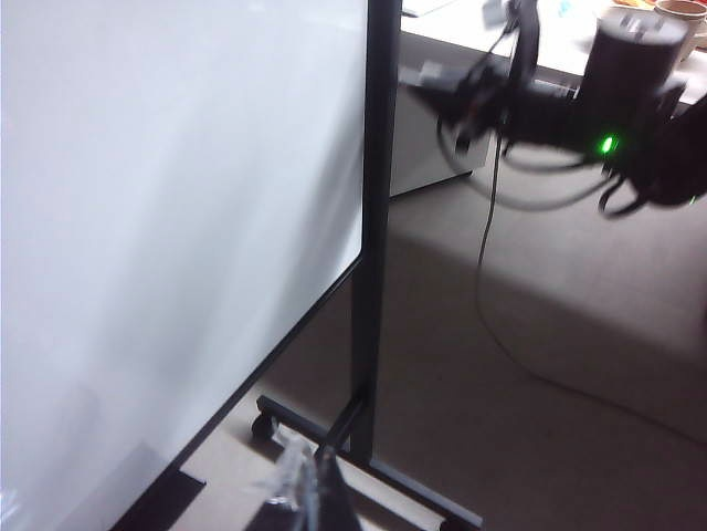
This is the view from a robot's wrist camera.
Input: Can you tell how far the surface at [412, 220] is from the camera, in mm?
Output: It's 1771 mm away.
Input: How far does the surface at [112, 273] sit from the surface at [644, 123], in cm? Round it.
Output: Around 40 cm.
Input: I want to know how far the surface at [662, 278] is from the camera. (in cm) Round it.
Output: That's 157 cm.
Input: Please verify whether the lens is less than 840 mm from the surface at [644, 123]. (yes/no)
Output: yes
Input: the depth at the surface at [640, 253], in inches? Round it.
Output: The depth is 65 in.
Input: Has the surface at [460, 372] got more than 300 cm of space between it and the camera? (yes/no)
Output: no
